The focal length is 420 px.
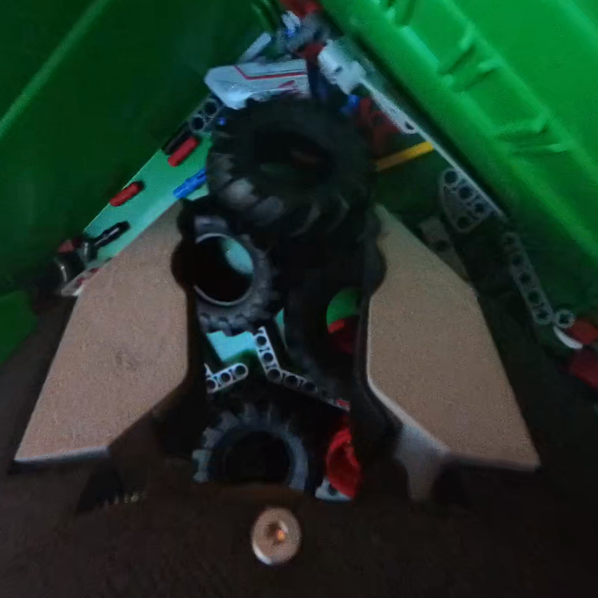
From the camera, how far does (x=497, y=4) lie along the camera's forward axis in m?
0.069

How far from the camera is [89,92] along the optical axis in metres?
0.111

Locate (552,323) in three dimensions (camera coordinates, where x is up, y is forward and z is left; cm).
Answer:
(-0.8, 17.2, -9.9)

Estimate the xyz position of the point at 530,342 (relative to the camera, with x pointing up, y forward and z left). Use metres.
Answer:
(-0.007, 0.084, -0.044)

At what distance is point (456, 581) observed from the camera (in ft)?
0.170

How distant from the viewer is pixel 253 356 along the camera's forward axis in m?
0.194

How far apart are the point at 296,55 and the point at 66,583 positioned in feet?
0.522

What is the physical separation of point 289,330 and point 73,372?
77mm

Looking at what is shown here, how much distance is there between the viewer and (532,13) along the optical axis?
0.065 m

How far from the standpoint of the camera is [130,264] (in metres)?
0.098

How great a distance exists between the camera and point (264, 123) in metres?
0.117

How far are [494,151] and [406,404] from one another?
0.085 m

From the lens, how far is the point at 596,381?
6.76 inches

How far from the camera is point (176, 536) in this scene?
0.175 feet

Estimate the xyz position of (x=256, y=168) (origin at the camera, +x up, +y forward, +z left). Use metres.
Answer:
(0.037, 0.113, 0.012)
